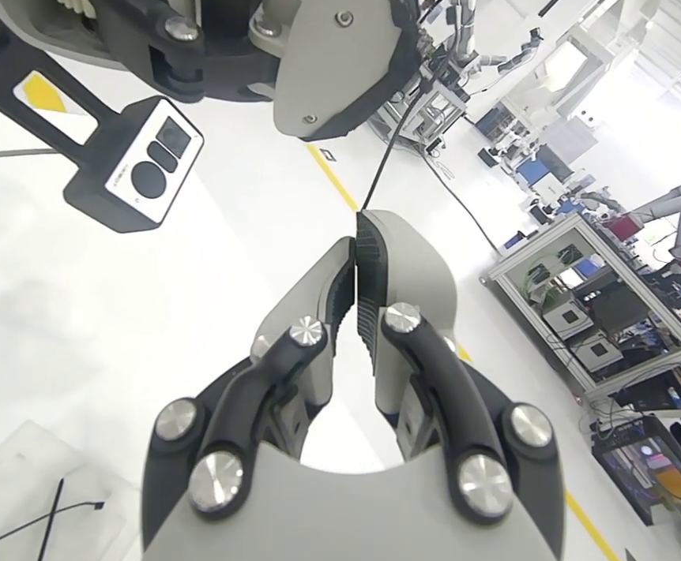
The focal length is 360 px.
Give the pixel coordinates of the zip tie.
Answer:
(387, 150)

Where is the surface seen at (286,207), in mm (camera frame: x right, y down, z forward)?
(-283, -404, 1851)

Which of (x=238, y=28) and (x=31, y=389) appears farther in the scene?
(x=31, y=389)

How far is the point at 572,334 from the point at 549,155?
3955 millimetres

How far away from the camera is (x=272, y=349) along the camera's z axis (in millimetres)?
84

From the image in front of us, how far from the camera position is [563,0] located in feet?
14.344

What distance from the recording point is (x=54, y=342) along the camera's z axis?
29.4 cm

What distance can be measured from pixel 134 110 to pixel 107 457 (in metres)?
0.245

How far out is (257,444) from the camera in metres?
0.068

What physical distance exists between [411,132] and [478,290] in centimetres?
207.8

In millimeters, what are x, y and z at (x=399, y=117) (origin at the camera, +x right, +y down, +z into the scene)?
(657, -1825, 3651)

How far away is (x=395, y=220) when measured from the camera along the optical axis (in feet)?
0.362

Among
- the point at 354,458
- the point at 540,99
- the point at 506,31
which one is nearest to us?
the point at 354,458

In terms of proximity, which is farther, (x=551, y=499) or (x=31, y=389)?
(x=31, y=389)

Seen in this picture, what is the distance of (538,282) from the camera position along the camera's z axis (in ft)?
9.591

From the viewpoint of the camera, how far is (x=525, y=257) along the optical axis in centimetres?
288.0

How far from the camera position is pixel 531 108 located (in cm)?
537.2

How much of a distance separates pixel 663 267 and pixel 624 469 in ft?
5.334
